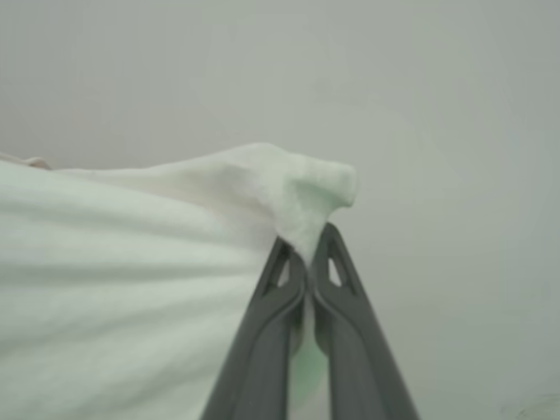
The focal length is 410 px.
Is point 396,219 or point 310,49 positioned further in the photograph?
point 396,219

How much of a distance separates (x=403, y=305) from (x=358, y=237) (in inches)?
3.51

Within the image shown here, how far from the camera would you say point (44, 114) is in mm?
356

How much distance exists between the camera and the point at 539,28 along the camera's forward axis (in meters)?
0.335

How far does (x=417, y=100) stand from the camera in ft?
1.158

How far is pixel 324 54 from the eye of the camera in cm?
33.7

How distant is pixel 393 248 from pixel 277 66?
206 mm

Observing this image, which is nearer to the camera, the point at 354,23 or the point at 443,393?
the point at 354,23

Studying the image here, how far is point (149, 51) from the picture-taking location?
342 millimetres

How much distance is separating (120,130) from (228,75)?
0.348ft

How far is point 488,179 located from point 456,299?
0.413 ft

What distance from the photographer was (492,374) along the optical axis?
40.3 cm

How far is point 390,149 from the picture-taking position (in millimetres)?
364

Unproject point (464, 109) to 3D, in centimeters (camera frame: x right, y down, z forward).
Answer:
(16.9, -9.2, 35.8)

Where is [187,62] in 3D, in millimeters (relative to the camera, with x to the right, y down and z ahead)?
(-77, -123, 341)

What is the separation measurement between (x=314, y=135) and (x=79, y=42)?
216 millimetres

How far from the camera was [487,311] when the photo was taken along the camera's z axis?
1.301 feet

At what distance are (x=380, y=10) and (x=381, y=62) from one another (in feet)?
0.150

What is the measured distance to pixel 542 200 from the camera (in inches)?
14.50

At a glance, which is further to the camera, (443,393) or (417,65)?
(443,393)

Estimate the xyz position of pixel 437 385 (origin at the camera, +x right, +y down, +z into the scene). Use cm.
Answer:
(16.7, 18.6, 41.5)
